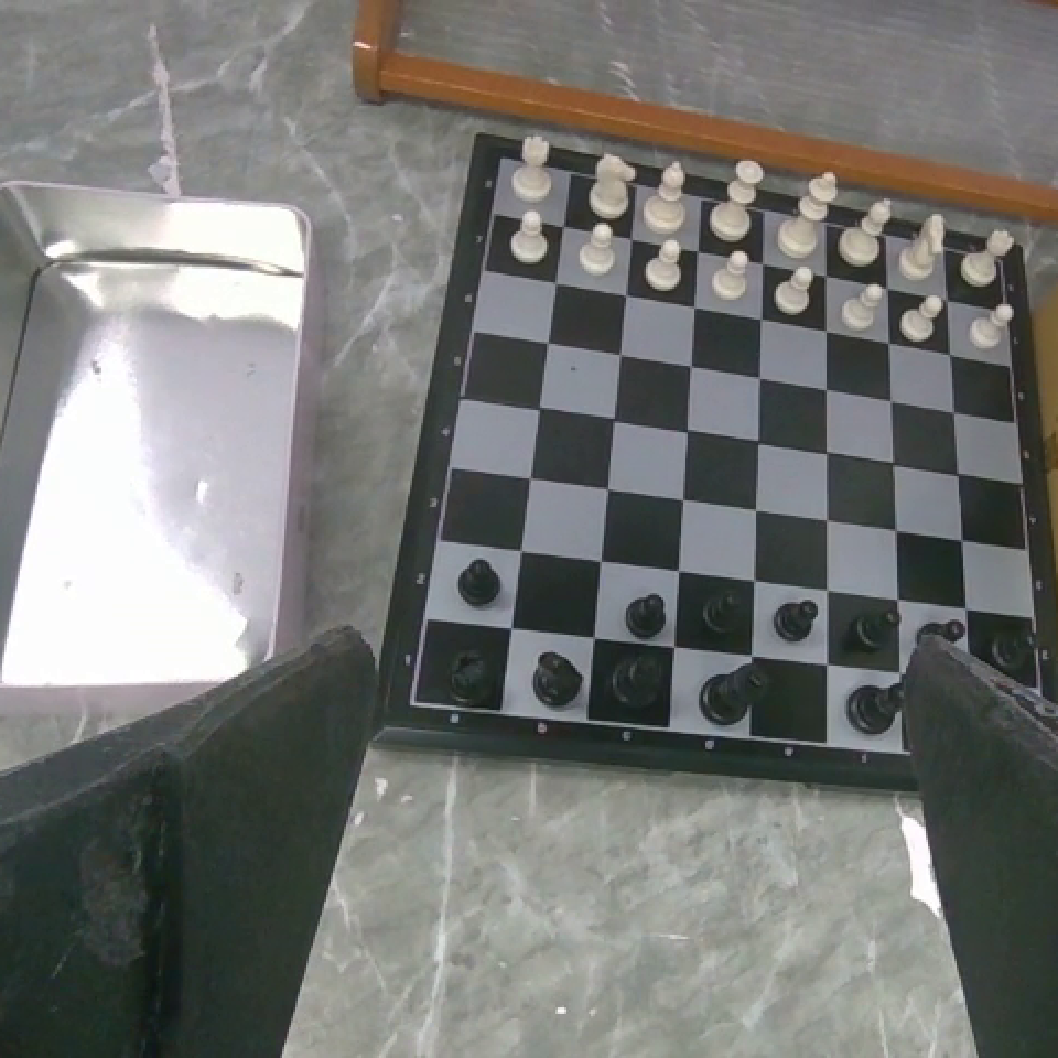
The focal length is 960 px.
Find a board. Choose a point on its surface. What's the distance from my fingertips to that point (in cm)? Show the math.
Where the fingertips would meet: pixel (634, 647), depth ≈ 14.9 cm
Board: pixel (693, 450), depth ≈ 40.6 cm
Ahead = object depth - fingertip depth = 40.6 - 14.9 = 25.7 cm
Right of the fingertips ≈ 1.4 cm
Down from the fingertips ≈ -5.3 cm
Total distance = √(ahead² + right² + down²) = √(25.7² + 1.4² + (-5.3)²) = 26.3 cm
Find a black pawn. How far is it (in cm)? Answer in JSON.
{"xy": [556, 677], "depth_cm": 34.3}
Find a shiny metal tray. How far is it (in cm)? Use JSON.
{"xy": [102, 527], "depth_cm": 35.7}
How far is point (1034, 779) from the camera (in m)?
0.094
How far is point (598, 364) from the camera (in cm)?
41.2
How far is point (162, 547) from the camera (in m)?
0.360
